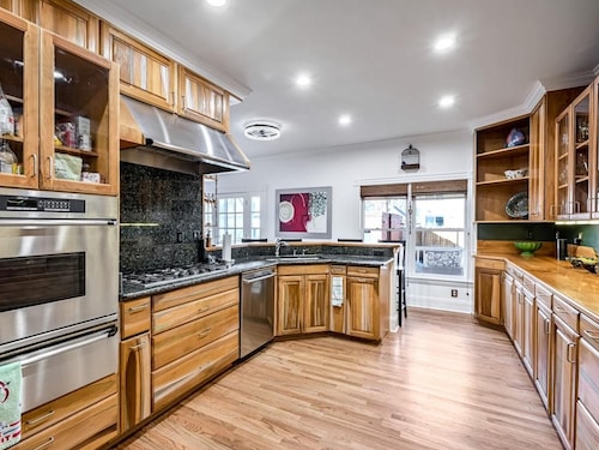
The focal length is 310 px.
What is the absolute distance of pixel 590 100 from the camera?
2.73m

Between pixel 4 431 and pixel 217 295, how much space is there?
1.47 meters

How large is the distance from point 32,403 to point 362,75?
11.2 feet

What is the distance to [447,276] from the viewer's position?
5.14 m

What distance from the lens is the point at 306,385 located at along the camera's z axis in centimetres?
259

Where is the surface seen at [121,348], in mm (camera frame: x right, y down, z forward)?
(-1082, 749, 1847)

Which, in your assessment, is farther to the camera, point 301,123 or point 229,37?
point 301,123

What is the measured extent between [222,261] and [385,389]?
6.36ft

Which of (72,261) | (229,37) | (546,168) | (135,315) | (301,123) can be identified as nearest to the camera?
(72,261)

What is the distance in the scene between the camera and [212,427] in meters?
2.02

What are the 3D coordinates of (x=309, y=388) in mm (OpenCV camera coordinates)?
(78, 1335, 2549)

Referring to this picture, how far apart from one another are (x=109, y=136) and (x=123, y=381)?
1.49 m

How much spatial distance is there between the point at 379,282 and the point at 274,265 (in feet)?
3.78

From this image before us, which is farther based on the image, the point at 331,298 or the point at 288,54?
the point at 331,298

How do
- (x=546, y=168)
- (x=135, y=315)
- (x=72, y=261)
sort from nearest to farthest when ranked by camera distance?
(x=72, y=261)
(x=135, y=315)
(x=546, y=168)

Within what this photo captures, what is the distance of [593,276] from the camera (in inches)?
103

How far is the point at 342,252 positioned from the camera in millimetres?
4209

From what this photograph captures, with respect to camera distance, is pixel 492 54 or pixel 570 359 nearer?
pixel 570 359

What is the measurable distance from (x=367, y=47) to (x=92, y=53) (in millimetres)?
1987

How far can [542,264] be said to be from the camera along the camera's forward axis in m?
3.39

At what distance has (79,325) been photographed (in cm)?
162

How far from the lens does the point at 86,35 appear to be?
1.98m

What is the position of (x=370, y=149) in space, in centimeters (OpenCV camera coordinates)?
(127, -135, 571)
